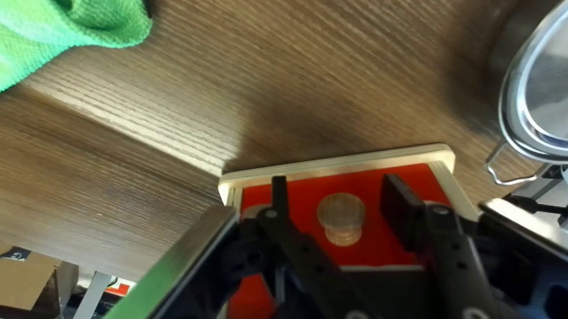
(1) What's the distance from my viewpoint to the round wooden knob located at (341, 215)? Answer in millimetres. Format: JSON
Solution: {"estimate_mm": 176}
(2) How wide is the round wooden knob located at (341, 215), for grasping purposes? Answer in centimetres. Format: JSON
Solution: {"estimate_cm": 2.5}
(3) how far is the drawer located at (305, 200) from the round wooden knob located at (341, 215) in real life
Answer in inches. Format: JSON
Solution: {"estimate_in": 1.0}
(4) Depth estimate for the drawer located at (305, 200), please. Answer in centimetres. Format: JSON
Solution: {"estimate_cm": 19.3}
